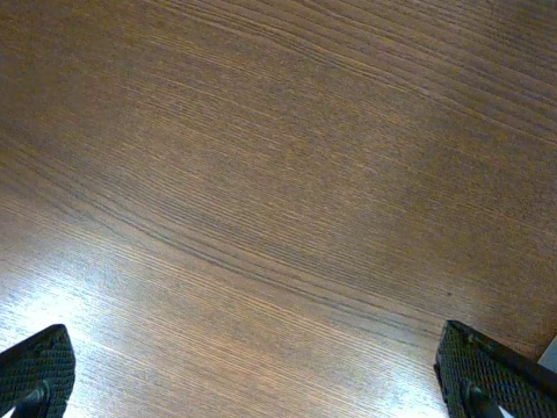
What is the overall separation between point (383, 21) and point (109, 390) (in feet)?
1.181

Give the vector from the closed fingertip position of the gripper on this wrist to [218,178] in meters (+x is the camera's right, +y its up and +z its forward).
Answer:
(-0.038, 0.056, 0.180)

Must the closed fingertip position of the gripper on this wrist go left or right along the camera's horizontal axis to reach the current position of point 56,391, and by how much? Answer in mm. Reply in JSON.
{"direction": "left", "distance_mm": 46}

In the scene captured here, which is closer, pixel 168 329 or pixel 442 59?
pixel 442 59

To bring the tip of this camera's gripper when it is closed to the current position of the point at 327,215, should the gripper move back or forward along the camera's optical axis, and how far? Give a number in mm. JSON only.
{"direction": "forward", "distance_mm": 180}

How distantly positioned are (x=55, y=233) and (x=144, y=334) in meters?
0.109

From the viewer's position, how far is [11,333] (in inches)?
12.37

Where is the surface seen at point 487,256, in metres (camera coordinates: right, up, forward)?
(0.147, -0.033, 0.272)

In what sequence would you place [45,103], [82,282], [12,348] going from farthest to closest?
[82,282] → [45,103] → [12,348]

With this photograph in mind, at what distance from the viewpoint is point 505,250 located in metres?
0.271

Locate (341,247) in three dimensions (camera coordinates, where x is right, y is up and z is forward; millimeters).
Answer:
(46, -28, 279)

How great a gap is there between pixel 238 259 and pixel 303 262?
0.161 ft

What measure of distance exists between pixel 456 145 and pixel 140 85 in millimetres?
224

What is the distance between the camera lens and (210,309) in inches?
11.63

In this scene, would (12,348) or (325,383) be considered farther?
(325,383)

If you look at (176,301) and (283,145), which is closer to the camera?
(283,145)

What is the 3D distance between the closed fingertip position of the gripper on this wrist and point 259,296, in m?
0.199

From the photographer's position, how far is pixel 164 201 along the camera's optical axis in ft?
0.924

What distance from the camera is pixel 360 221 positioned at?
274mm

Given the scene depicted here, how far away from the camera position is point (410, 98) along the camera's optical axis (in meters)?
0.256

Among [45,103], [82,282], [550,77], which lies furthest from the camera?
[82,282]

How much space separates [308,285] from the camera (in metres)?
0.286

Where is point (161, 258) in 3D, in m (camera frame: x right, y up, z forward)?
(-0.092, -0.039, 0.290)

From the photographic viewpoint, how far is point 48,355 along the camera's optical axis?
3.19 inches

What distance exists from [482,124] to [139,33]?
243 mm

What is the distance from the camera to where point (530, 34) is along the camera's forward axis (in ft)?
0.801

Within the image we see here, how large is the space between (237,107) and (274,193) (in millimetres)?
66
